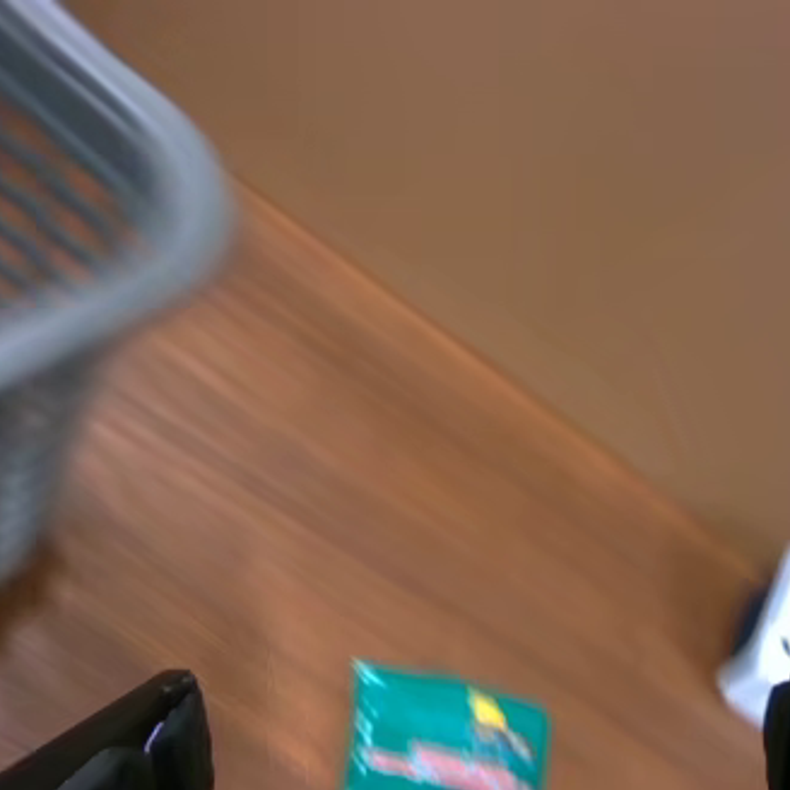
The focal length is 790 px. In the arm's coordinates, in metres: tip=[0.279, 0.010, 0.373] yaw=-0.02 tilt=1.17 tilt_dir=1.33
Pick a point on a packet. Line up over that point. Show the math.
Packet: at (446, 747)
Going straight down, the gripper lands: below the image
Gap right in the image ~ 0.161 m
Gap up in the image ~ 0.112 m
Image right, in the arm's axes = (cos(yaw), sin(yaw)) = (cos(-0.02), sin(-0.02)) = (1.000, -0.020)
Image up, in the arm's axes = (-sin(yaw), cos(yaw)) = (0.020, 1.000)
Move = gap right * image right + gap up * image up = 0.161 * (1.000, -0.020) + 0.112 * (0.020, 1.000) = (0.163, 0.109) m
Target = tip + move = (0.279, 0.010) + (0.163, 0.109) = (0.442, 0.119) m
Length of the move = sqrt(0.163**2 + 0.109**2) = 0.196 m
Already lined up (within 0.02 m)? 0.196 >= 0.02, so no
